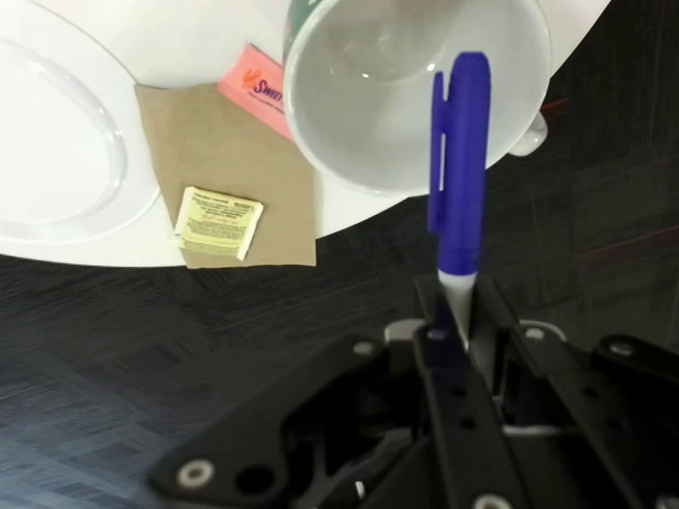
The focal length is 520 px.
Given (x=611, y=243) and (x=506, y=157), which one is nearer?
(x=506, y=157)

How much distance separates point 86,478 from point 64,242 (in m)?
2.820

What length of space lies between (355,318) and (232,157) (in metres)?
1.553

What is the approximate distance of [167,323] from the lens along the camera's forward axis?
1.796m

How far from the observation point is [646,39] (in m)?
1.158

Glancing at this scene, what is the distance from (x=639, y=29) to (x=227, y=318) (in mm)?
1442

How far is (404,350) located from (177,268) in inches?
61.20

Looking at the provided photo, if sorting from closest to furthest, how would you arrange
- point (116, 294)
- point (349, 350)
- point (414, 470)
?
point (414, 470)
point (349, 350)
point (116, 294)

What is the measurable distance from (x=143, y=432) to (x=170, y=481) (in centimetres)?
258.3

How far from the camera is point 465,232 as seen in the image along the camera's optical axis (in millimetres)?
154

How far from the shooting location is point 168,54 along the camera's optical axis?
0.300 metres

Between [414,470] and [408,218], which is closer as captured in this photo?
[414,470]

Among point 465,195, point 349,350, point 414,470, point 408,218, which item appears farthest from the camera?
point 408,218

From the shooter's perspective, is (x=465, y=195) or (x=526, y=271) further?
(x=526, y=271)

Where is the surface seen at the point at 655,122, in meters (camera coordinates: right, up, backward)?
(0.832, 0.348, -1.337)

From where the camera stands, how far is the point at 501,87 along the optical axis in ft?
0.853

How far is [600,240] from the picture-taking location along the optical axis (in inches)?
65.52

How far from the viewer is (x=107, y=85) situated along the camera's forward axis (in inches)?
12.21

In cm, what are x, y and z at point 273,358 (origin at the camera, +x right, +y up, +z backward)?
(-25.4, -40.1, -201.8)

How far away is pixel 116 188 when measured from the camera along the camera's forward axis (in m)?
0.366

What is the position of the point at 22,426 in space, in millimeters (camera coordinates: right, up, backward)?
(-1332, -727, -2246)

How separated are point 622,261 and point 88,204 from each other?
1812 millimetres

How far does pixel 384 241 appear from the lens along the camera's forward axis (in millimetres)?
1584
